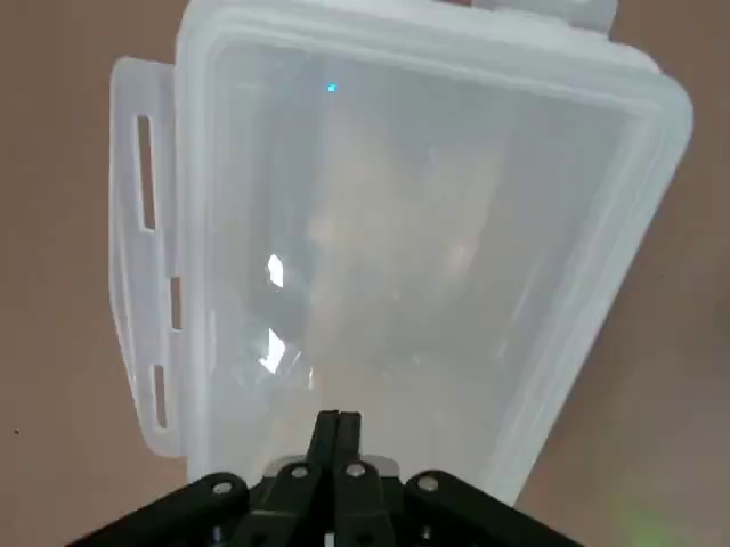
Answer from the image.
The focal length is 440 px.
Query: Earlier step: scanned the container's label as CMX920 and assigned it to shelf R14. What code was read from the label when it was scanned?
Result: The label was scanned as CMX920.
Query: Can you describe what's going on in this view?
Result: A translucent, whitish plastic container or lid with slotted side flaps lies on a plain brown surface. A black gripper reaches in from the bottom edge with its jaws together. Bright reflections shine on the plastic, and there is a faint green glow in the lower right corner.
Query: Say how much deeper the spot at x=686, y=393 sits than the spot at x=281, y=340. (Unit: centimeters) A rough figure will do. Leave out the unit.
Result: 7
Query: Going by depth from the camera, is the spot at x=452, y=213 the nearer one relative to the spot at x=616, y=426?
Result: yes
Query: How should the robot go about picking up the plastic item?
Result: Grip it gently by an edge.
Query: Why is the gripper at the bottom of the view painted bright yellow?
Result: The gripper isn't yellow; it's black with silver-coloured screws.
